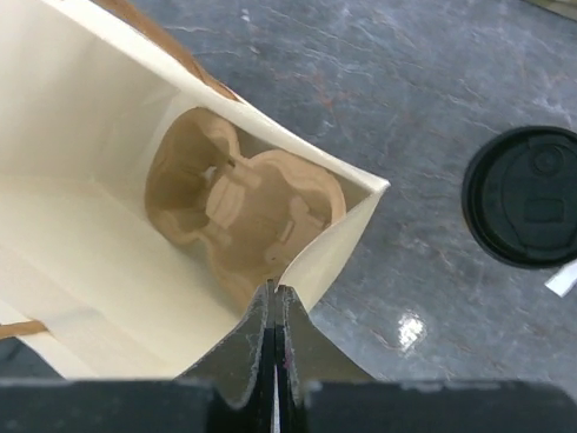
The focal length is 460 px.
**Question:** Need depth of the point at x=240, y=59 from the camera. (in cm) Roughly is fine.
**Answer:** Around 43 centimetres

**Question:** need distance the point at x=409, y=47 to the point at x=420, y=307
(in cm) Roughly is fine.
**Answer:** Around 22 centimetres

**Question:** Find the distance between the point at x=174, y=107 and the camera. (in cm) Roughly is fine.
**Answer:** Around 38 centimetres

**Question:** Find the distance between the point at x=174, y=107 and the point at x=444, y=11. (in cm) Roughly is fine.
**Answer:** Around 24 centimetres

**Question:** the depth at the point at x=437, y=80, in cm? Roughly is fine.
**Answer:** Around 39 centimetres

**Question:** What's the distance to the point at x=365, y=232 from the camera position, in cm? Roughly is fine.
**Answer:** Around 40 centimetres

